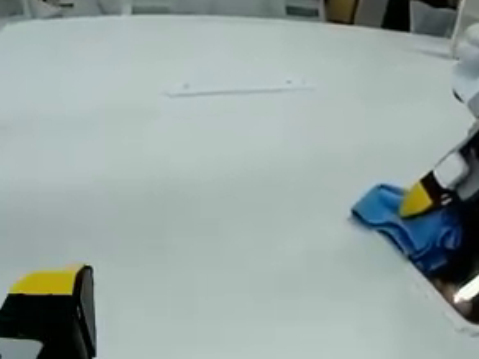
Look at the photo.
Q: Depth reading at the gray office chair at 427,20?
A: 165 centimetres
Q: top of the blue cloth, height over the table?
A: 5 centimetres
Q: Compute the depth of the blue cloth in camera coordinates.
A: 30 centimetres
